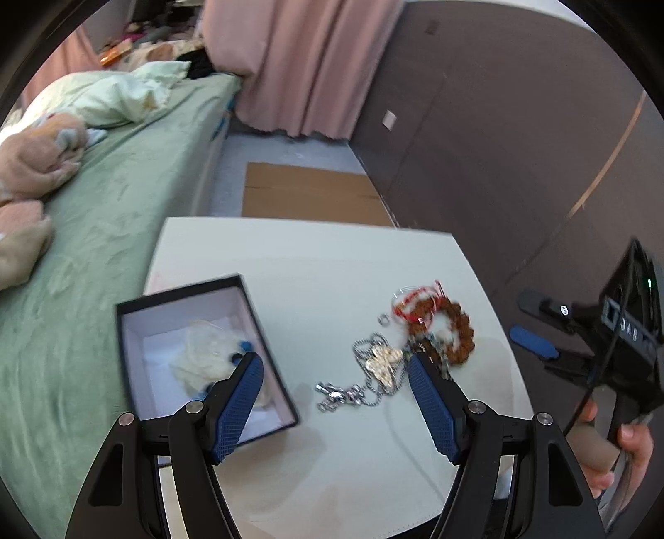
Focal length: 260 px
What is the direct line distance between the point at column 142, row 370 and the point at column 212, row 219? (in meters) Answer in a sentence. In the real scene, the point at column 142, row 370 and the point at column 212, row 219 are separated by 0.198 m, point to point.
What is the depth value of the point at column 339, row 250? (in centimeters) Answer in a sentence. From the lens, the point at column 339, row 250 is about 31.1 cm away.
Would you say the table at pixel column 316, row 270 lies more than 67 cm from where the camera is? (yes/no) No
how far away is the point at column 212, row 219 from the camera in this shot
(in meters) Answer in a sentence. Along the camera's viewing axis, the point at column 212, row 219 is 0.282 m out.
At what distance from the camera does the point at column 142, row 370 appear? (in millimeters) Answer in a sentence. The point at column 142, row 370 sits 152 mm from the camera.
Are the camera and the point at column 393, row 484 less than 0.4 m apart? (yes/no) Yes
